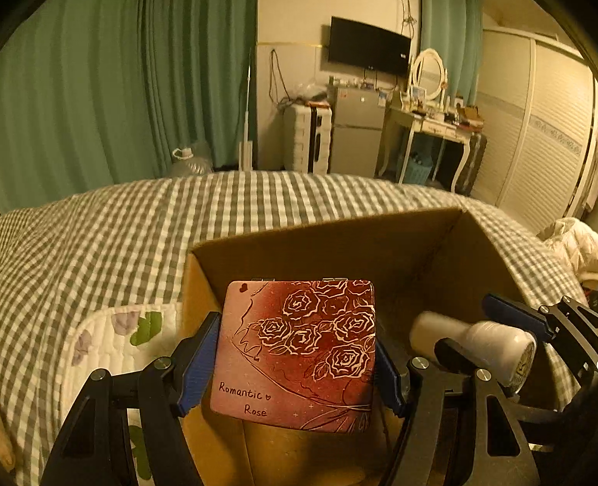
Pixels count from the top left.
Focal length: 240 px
How far away does the grey checked bedspread at (107, 230) sit from the point where this was shot? Tell me briefly.
Somewhere near 26.2 centimetres.
Is the fridge at (354, 130) out past 70 centimetres from the camera? Yes or no?
Yes
How far is the flat red case at (300, 350) located from the floral quilt at (107, 346)? Tell me briefly.
roughly 21.2 centimetres
In terms of distance to the camera, which is greater: the open cardboard box at (323, 238) or the flat red case at (300, 350)? Tell me briefly.
The open cardboard box is farther.
Let me know the depth of the floral quilt at (107, 346). Tell me briefly.
About 16.1 centimetres.
Say the depth of point (265, 446). Tell me briefly.
That's 13.0 centimetres.
Along the viewing direction, how far away is point (94, 185)? Tell me briefly.
Close to 86.4 centimetres.
What depth does the camera see point (467, 241) at? Tell me briefly.
16.5 centimetres from the camera.
